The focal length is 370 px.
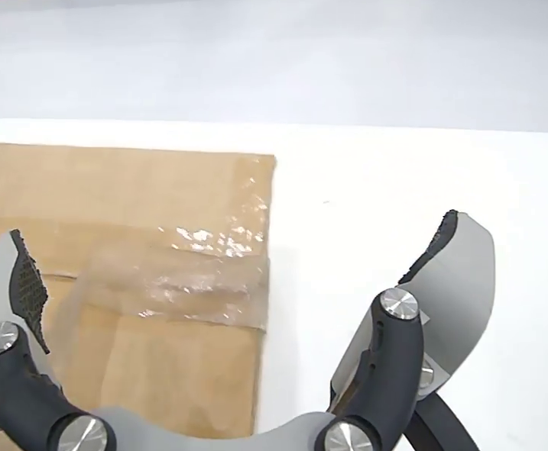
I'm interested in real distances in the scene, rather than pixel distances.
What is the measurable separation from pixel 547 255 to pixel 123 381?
45.8 centimetres

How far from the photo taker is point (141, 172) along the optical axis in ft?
0.915

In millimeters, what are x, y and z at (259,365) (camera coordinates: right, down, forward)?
(-11, 76, 205)

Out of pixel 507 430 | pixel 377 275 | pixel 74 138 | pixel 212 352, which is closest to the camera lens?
pixel 212 352

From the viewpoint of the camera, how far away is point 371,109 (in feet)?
5.230

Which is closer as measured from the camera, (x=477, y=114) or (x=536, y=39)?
(x=477, y=114)

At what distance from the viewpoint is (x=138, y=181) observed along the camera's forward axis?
0.897 ft

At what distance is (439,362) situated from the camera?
8.6 cm

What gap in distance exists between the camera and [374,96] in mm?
1644

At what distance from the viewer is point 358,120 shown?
1550 mm

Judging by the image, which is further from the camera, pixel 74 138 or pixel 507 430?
pixel 74 138

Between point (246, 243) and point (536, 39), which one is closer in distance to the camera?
point (246, 243)

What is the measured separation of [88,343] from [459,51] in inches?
86.49

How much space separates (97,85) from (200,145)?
4.986 ft

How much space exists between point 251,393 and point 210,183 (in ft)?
0.483

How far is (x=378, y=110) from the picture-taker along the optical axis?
1.588 meters

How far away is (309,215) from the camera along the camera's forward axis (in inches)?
17.82

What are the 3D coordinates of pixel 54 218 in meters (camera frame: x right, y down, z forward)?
(-0.162, -0.004, 0.251)

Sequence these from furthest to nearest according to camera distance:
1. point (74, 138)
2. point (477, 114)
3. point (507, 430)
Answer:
point (477, 114) → point (74, 138) → point (507, 430)

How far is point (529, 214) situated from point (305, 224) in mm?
276

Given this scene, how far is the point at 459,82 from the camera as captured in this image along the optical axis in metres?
1.724

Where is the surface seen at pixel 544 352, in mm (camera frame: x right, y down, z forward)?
(253, 121, 371)

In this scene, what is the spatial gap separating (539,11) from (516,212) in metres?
2.499
